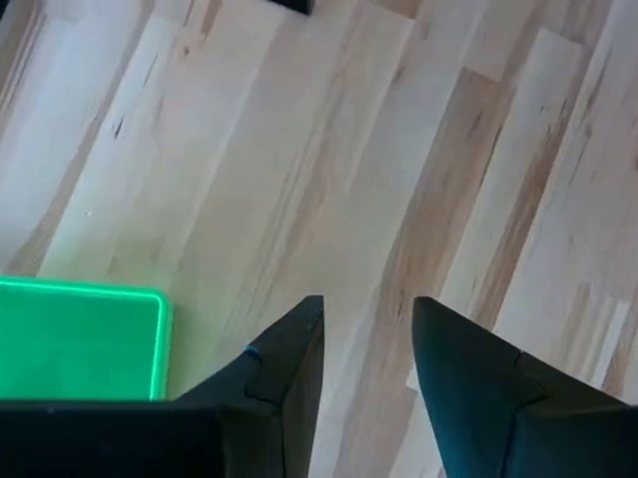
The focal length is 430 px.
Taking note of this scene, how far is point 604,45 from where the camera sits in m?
0.309

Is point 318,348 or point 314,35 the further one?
point 314,35

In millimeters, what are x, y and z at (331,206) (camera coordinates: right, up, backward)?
(9, 23, -305)

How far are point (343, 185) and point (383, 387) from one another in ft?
0.476

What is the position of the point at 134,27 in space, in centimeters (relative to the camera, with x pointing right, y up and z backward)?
(-13.2, 15.2, -31.4)

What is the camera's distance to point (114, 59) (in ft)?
1.026

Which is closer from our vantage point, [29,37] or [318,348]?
[318,348]

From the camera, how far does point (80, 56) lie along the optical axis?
313mm

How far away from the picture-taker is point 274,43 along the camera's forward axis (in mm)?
312

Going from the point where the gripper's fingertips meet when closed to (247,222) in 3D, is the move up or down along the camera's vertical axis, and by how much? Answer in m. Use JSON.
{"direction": "up", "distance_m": 0.032}

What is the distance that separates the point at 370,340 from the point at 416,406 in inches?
2.25

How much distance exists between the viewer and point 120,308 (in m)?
0.303

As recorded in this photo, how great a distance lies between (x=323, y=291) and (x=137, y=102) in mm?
188

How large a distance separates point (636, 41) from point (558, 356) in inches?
9.45

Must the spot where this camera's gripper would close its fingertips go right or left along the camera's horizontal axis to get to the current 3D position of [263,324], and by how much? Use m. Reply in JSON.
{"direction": "left", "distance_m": 0.053}

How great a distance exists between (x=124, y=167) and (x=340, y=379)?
213 millimetres

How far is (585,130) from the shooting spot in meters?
0.306

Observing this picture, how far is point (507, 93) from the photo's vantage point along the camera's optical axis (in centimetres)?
30.8

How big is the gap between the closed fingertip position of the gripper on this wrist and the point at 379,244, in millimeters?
198

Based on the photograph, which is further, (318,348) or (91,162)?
(91,162)

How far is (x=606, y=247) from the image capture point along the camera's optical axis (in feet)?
0.987

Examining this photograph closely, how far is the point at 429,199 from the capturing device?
1.000 ft

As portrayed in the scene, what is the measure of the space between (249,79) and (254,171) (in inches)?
2.66

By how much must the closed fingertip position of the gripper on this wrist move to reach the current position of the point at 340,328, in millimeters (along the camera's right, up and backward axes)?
(1, -43, -192)

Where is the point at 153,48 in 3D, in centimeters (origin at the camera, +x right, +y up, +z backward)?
(-11.8, 13.7, -31.3)
